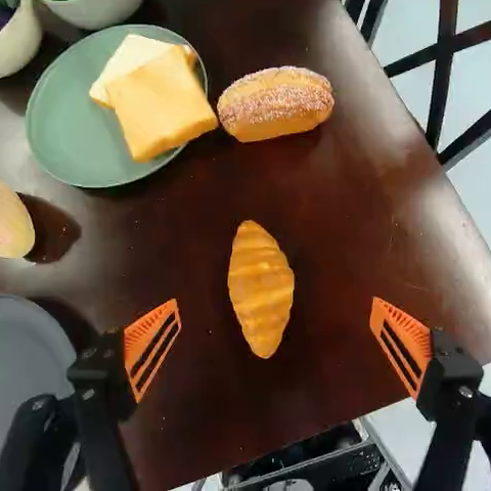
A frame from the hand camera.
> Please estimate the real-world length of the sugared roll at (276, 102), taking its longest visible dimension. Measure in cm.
I'd say 13.3 cm.
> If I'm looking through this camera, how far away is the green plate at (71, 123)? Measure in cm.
32.4 cm.
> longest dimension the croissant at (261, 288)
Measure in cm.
Maybe 13.3 cm.
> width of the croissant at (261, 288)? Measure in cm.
6.5 cm or so.
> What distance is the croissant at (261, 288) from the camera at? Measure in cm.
I'd say 23.3 cm.
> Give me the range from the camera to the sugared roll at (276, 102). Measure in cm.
Looks like 26.2 cm.
